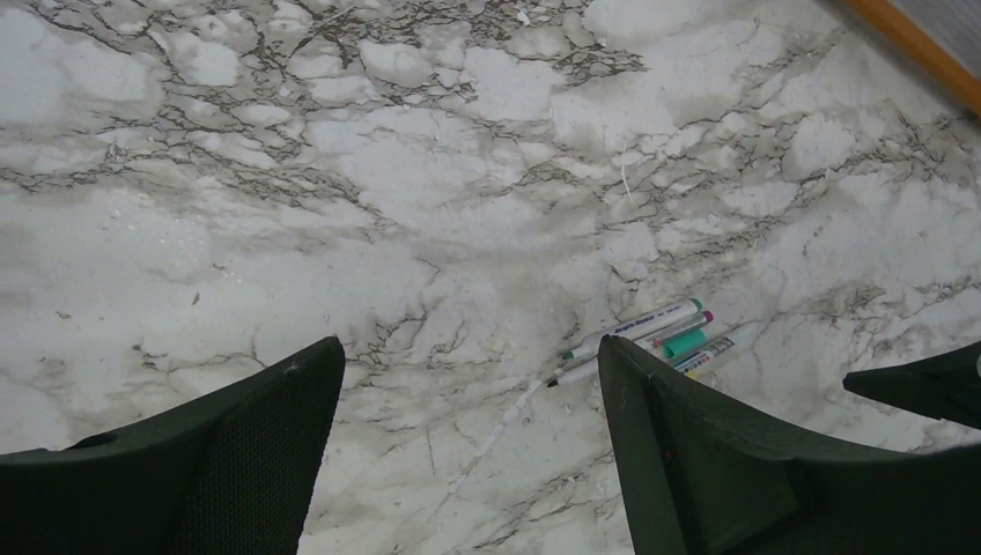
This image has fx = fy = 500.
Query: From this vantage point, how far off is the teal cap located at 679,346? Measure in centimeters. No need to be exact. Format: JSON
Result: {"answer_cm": 35}
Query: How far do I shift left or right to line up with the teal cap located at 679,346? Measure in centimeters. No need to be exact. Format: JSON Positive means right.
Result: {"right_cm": 14}
